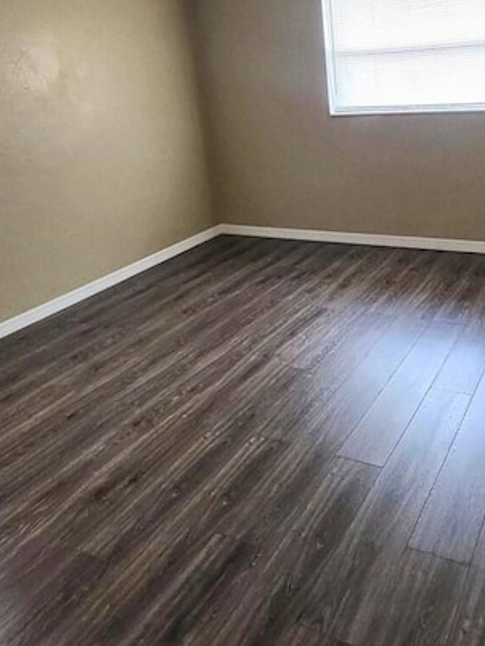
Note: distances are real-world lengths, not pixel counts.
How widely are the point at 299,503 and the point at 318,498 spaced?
0.23 feet

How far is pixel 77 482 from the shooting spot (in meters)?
2.48

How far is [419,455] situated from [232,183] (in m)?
3.47

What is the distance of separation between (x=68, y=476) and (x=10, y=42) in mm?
2652

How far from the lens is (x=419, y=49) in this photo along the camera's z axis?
376 centimetres

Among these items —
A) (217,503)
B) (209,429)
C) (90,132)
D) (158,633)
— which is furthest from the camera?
(90,132)

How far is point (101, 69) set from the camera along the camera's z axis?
13.5ft

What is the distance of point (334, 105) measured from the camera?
4.29 meters

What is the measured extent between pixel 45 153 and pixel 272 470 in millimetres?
2715

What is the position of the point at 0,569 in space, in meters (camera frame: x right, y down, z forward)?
(-0.74, 0.75, 2.15)

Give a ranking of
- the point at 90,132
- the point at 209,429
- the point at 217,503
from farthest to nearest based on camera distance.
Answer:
the point at 90,132
the point at 209,429
the point at 217,503

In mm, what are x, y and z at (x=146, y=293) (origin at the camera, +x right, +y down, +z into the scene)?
(-645, -253, 4274)

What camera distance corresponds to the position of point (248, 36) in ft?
14.6

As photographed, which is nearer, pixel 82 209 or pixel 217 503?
pixel 217 503

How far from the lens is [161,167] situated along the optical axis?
4.73m

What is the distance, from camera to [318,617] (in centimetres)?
174

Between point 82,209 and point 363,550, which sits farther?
point 82,209

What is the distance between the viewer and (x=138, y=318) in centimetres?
387

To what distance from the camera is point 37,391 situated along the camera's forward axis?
3.22m

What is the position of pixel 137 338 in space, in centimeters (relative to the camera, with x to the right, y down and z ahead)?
(-59, 5, 361)

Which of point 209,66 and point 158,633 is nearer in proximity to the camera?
point 158,633

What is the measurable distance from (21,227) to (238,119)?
1.98 meters

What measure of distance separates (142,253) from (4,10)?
1.94 metres
